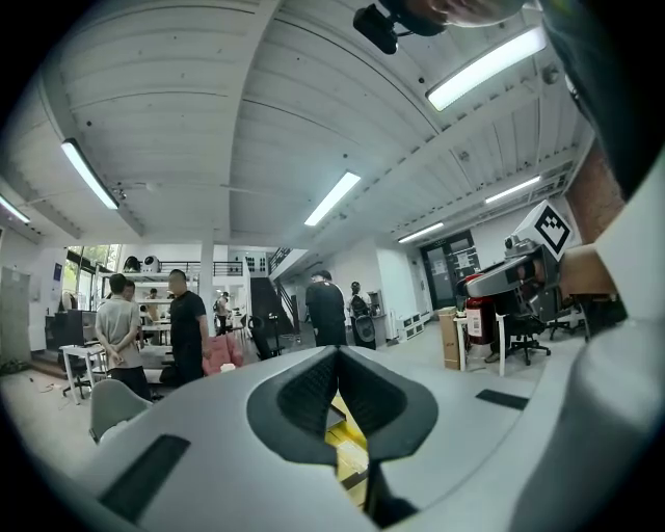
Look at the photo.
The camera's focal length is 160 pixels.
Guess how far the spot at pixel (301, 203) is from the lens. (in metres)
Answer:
2.54 m
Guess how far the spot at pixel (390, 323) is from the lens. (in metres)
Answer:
3.61 m
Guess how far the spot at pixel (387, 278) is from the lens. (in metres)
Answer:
3.89 m
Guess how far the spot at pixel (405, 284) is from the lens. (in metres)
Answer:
4.28 m
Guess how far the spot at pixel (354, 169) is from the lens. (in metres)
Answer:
1.96 m
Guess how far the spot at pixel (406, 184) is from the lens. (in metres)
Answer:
2.33 m
